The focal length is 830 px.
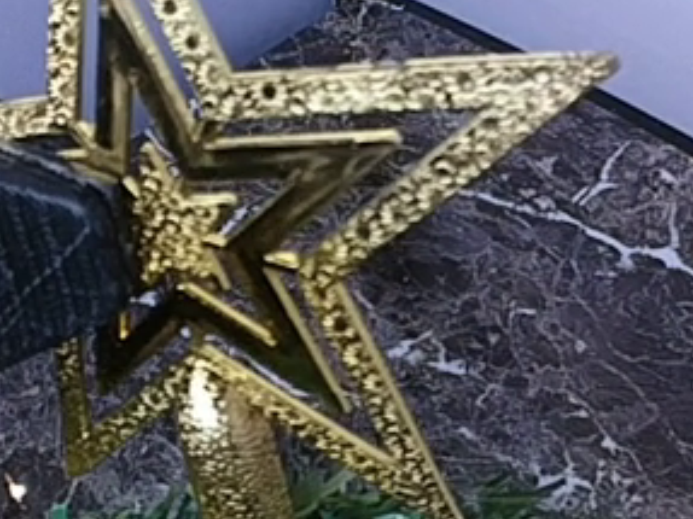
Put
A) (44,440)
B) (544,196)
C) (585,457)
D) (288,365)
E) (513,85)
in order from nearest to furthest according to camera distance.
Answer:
(513,85) → (288,365) → (585,457) → (44,440) → (544,196)

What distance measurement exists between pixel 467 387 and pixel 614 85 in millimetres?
276

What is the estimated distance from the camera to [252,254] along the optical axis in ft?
0.285

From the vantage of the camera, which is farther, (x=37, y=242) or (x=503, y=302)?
(x=503, y=302)

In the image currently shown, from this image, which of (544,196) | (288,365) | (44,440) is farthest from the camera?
(544,196)

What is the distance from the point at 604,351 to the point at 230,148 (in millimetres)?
386

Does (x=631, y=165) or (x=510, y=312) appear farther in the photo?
(x=631, y=165)

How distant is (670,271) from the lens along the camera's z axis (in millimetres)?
460

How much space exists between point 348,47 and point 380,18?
4.6cm

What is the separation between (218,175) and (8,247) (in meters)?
0.025

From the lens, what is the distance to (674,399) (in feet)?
1.337

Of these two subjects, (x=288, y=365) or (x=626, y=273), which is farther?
(x=626, y=273)

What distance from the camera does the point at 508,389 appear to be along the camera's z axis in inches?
16.80

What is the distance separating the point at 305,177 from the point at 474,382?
0.365 m

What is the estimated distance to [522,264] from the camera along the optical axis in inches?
18.81

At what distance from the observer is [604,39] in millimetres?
557

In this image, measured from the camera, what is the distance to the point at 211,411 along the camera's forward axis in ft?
0.321

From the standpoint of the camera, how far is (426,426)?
0.419m

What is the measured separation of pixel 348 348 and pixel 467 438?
337 millimetres

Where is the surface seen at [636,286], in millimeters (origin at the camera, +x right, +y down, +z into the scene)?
(167, 16, 458)

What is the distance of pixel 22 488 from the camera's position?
42.1cm

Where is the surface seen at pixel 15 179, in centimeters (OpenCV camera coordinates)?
(-3.5, -0.8, 8.3)

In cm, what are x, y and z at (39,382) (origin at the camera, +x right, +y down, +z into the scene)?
(-18.2, 7.4, 46.7)
